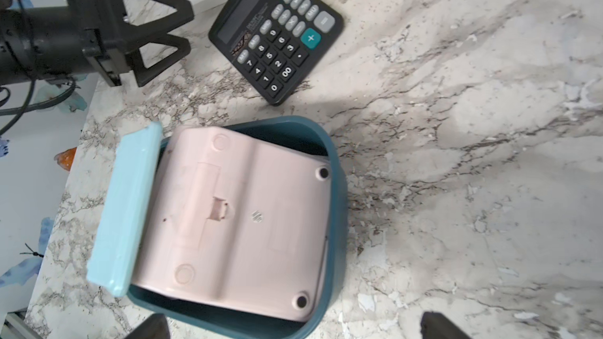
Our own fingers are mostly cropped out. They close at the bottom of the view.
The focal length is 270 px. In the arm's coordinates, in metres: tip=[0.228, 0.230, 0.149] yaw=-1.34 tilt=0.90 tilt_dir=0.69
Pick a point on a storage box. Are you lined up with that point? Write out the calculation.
Storage box: at (336, 175)
Spot straight below the gripper: (376, 300)
Gap right in the image ~ -0.006 m
Gap up in the image ~ 0.080 m
Image right, in the arm's axes = (cos(yaw), sin(yaw)) = (cos(-1.34), sin(-1.34)) = (0.229, -0.973)
Image up, in the arm's axes = (-sin(yaw), cos(yaw)) = (0.973, 0.229)
Move = gap right * image right + gap up * image up = -0.006 * (0.229, -0.973) + 0.080 * (0.973, 0.229) = (0.076, 0.024) m
New position = tip + move = (0.228, 0.230) + (0.076, 0.024) = (0.304, 0.254) m
Distance to move = sqrt(0.076**2 + 0.024**2) = 0.080 m
Lined up (within 0.02 m)? 0.080 >= 0.02, so no
